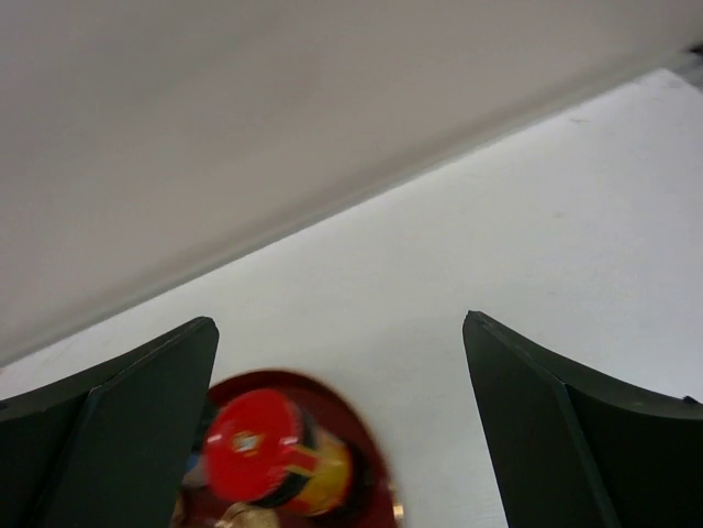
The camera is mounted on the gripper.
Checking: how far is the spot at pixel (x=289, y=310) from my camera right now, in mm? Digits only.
510

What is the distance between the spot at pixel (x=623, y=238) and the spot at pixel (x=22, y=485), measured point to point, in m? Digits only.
0.447

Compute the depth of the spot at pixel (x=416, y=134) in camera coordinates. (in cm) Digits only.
51.7

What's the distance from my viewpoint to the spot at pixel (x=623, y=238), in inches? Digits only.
15.4

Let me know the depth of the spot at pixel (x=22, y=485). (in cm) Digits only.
6.3

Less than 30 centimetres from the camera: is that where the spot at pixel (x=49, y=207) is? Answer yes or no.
no

